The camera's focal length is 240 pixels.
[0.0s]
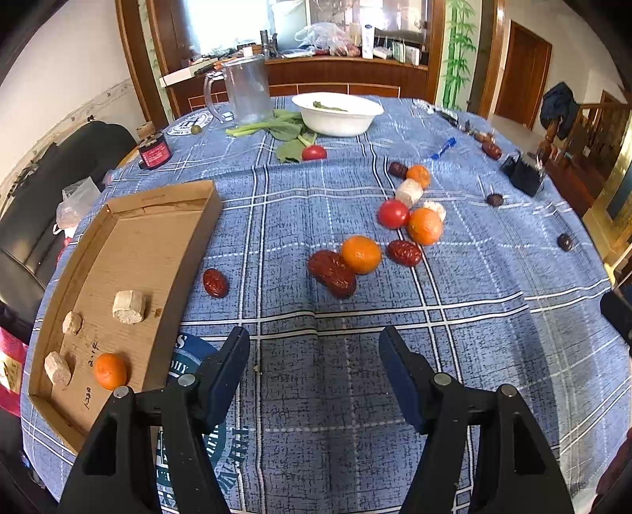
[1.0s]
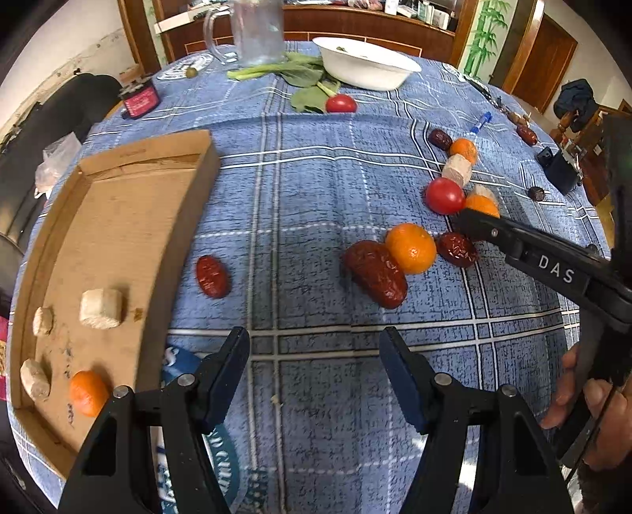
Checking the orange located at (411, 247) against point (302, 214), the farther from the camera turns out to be point (302, 214).
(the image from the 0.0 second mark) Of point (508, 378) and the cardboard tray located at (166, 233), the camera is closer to point (508, 378).
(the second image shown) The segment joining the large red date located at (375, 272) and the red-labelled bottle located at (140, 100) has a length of 40.1 centimeters.
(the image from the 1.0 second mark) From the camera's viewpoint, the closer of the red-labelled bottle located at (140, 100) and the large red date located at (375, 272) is the large red date.
